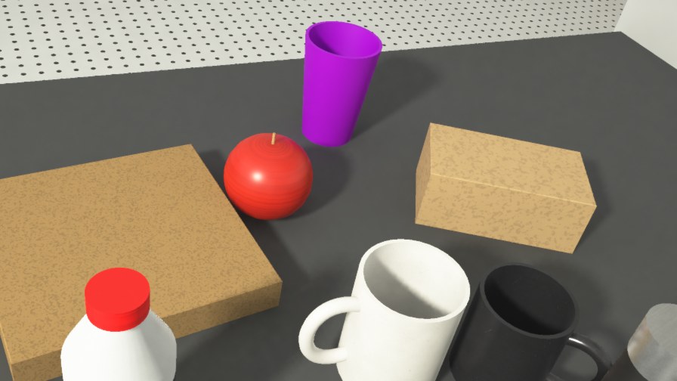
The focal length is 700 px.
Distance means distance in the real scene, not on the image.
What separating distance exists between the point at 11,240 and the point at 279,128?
0.984 ft

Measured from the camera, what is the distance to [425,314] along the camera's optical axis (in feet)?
1.717

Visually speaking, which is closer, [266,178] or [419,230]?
[266,178]

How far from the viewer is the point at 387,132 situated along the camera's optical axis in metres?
0.764

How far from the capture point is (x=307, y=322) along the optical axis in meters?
0.456

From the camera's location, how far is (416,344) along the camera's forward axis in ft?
1.474

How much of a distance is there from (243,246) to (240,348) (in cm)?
8.1

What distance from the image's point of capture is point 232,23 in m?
2.405

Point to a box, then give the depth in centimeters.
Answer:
[502, 189], 61.8 centimeters

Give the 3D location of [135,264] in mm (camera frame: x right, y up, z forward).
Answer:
(-149, -54, 517)

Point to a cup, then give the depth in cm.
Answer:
(336, 79), 66.6 cm

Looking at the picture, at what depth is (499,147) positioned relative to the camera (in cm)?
66.7

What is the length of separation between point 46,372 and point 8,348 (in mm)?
29

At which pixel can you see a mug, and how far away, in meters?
[385,331], 0.448 meters

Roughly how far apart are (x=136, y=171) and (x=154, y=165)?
0.017m

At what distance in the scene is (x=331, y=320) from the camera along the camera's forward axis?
544 millimetres

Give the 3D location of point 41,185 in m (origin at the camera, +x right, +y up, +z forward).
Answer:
(-0.239, 0.004, 0.566)

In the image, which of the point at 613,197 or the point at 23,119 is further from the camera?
the point at 613,197

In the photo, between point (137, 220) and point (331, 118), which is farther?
point (331, 118)

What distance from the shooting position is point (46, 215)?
54.1 cm
